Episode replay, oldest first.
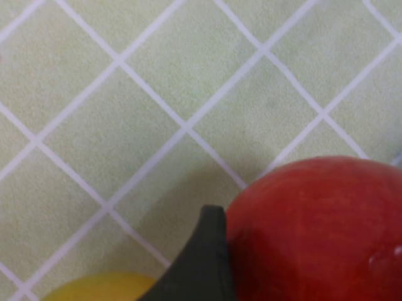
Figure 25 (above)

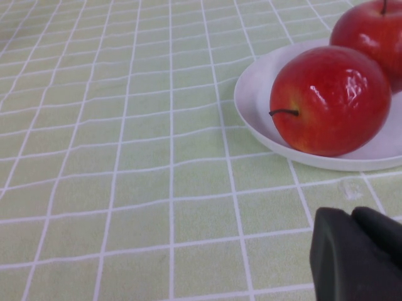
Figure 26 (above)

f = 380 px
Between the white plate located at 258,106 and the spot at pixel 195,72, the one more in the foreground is the white plate located at 258,106.
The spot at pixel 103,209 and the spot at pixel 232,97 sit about 18 centimetres from each other.
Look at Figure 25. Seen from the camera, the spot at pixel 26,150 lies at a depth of 17 centimetres.
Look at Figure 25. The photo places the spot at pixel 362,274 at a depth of 8 centimetres.
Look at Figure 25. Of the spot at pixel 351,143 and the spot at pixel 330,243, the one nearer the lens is the spot at pixel 330,243.
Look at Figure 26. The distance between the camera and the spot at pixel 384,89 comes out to 25 centimetres.
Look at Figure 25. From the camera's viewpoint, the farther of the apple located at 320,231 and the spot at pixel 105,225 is the spot at pixel 105,225.
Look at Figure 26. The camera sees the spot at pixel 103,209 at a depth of 30 centimetres.
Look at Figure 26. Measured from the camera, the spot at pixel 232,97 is 39 centimetres away.
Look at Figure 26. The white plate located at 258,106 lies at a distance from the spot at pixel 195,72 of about 11 centimetres.
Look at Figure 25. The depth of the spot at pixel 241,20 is 17 centimetres.
